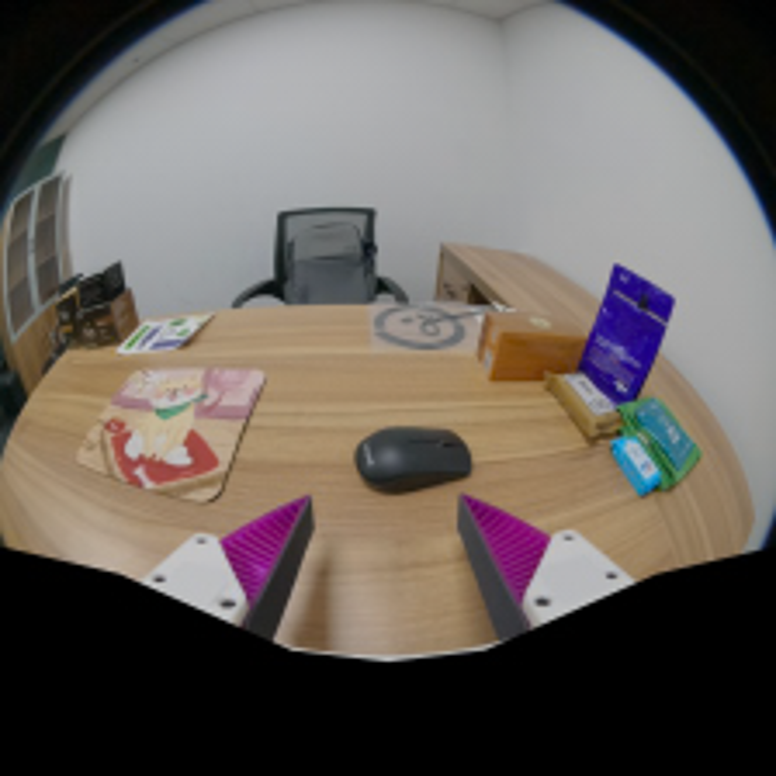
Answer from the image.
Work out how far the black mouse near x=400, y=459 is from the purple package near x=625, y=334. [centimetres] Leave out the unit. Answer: 37.7
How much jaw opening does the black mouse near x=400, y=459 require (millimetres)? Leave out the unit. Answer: 56
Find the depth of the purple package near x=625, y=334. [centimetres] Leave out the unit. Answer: 34.0
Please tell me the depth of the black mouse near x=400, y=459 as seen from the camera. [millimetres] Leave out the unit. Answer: 253
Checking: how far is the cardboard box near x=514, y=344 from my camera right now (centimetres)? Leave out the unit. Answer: 36.8
